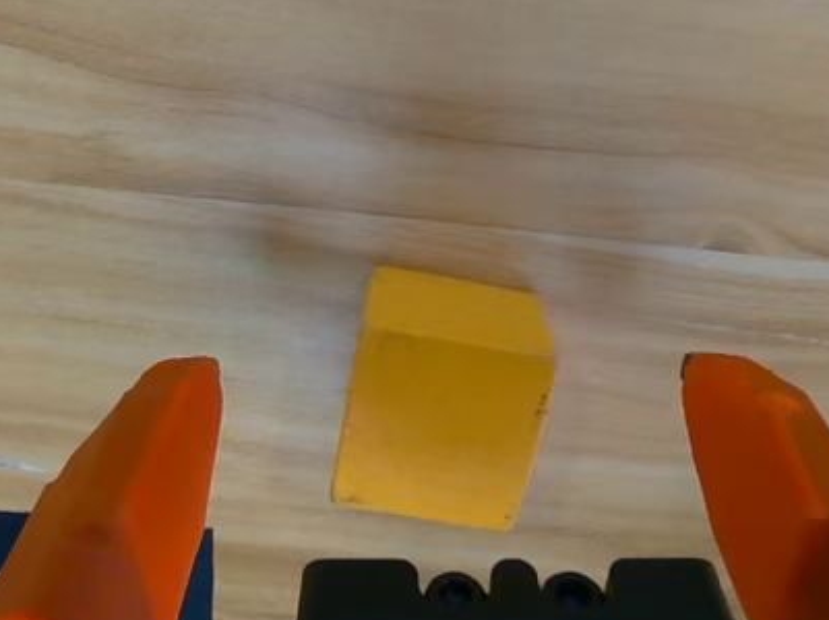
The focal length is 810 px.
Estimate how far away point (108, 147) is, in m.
0.177
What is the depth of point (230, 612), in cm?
22.3
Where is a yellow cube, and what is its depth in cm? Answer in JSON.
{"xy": [443, 397], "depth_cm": 15.6}
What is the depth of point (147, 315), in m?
0.191
